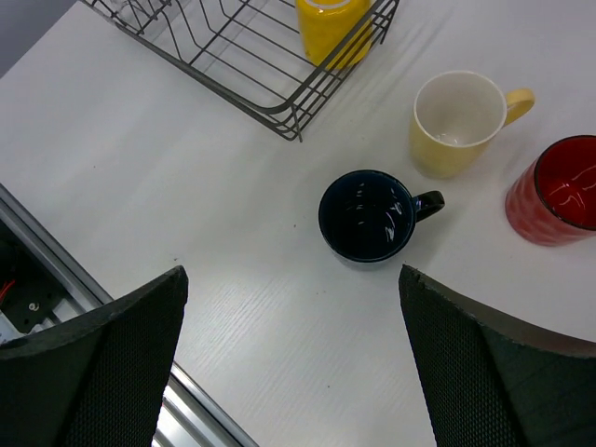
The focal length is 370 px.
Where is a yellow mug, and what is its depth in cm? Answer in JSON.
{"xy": [462, 109], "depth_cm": 36.2}
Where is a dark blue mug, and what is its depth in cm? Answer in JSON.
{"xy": [369, 214], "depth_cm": 40.2}
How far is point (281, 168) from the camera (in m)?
0.450
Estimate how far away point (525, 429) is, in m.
0.069
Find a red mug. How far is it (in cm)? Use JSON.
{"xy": [543, 202], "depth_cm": 31.0}
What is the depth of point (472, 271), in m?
0.384
